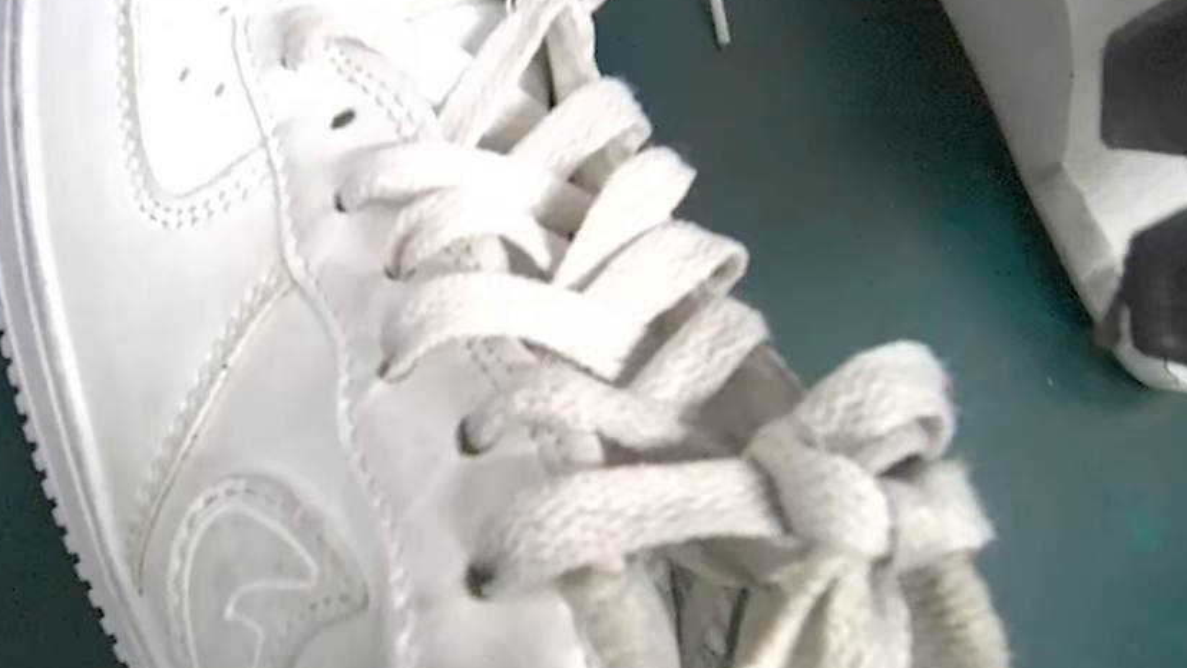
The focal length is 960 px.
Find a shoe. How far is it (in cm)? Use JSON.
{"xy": [426, 432], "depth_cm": 11.5}
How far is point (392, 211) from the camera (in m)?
0.131
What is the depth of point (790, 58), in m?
0.244
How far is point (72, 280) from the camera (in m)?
0.141
